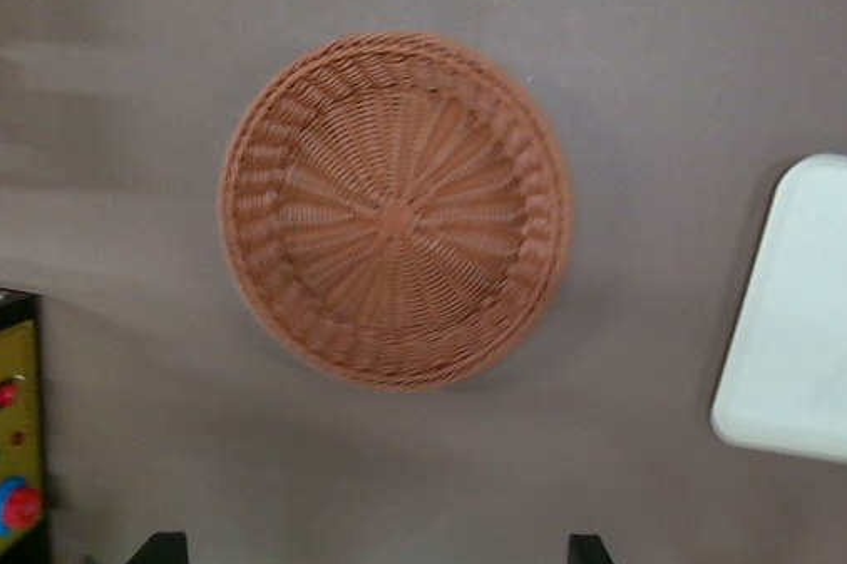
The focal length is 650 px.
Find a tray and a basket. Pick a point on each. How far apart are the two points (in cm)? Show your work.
Tray: pixel (831, 312), depth ≈ 57.5 cm
Basket: pixel (394, 210), depth ≈ 57.5 cm
Offset across the image ≈ 39.9 cm
Depth offset = 57.5 - 57.5 = 0.0 cm
Straight-line distance = √(offset across the image² + depth offset²) = √(39.9² + 0.0²) = 39.9 cm
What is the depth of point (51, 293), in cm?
64.4
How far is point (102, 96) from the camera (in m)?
0.581
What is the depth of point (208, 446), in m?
0.679
